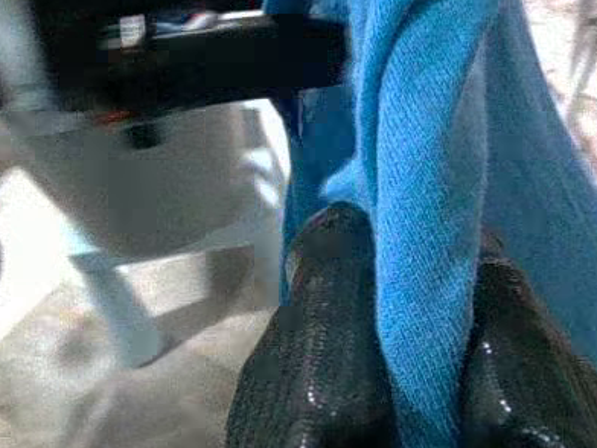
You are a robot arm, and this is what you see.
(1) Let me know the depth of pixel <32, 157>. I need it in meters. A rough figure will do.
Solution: Maybe 0.63 meters.
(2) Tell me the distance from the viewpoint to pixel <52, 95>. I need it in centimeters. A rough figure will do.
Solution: Looks like 19 centimeters.
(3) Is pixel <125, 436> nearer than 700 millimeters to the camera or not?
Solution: no
